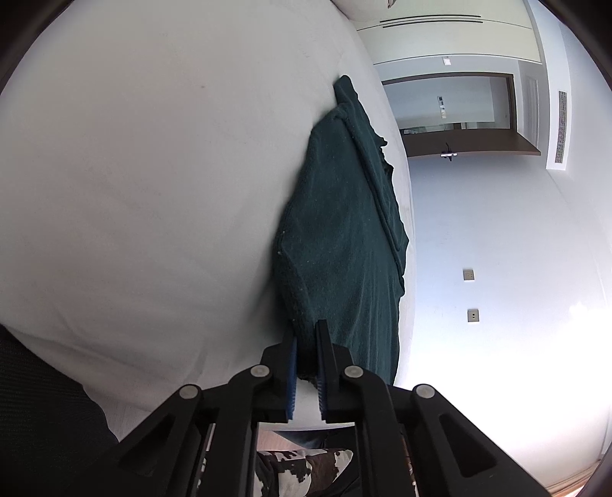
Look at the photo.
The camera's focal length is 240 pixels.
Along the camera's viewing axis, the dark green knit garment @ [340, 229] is 238 mm out.
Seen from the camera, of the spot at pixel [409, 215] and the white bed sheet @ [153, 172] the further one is the spot at pixel [409, 215].
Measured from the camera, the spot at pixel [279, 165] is 163 mm away.
